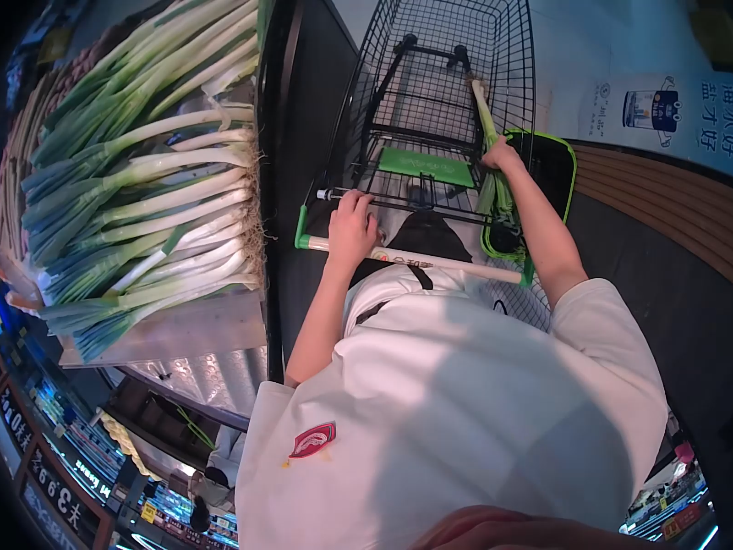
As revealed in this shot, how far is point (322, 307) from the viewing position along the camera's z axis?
49.8 cm

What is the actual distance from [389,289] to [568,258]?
31.5 centimetres

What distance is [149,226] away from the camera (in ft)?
1.487

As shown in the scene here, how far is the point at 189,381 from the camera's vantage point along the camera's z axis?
0.744 metres

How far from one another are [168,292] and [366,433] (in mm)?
539

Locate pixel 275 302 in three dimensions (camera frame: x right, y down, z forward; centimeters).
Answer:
(-24.2, 7.3, 72.3)

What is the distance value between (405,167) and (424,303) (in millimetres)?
457

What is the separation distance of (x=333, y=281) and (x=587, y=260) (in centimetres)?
89.5

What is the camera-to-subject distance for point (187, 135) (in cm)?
44.8

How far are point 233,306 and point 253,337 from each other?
123mm

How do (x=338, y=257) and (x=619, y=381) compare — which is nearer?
(x=619, y=381)

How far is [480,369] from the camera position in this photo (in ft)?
0.812

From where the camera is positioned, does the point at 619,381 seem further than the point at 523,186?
No

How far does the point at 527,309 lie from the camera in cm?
101.8

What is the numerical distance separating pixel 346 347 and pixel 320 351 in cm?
5.8

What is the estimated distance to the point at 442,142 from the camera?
93.1 cm

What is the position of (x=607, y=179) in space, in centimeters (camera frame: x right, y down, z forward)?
(85.0, -33.8, 67.9)

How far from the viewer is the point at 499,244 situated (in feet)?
3.768

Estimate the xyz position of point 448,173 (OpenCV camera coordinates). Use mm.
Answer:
(222, -280, 716)

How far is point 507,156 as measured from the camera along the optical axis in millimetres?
475
